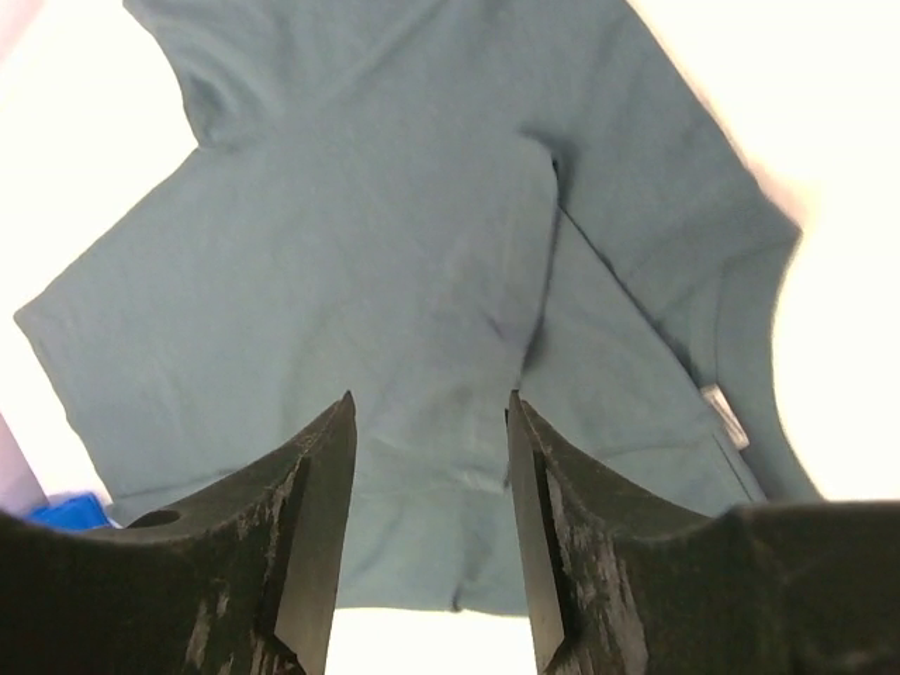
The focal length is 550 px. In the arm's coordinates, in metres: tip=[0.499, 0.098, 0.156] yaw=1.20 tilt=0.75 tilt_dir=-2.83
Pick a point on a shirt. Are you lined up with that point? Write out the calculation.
Shirt: pixel (367, 253)
Where the gripper would land if it went straight down: (584, 305)
Gap right in the image ≈ -0.123 m
Gap up in the image ≈ 0.016 m
Image right, in the arm's axes = (cos(yaw), sin(yaw)) = (cos(1.20), sin(1.20)) = (0.362, 0.932)
Image up, in the arm's axes = (-sin(yaw), cos(yaw)) = (-0.932, 0.362)
Move = gap right · image right + gap up · image up = -0.123 · (0.362, 0.932) + 0.016 · (-0.932, 0.362) = (-0.059, -0.109) m
Target = tip + move = (0.499, 0.098) + (-0.059, -0.109) = (0.440, -0.011) m
Distance to move = √((-0.059)² + (-0.109)²) = 0.124 m
Lined up (within 0.02 m)? 0.124 ≥ 0.02, so no
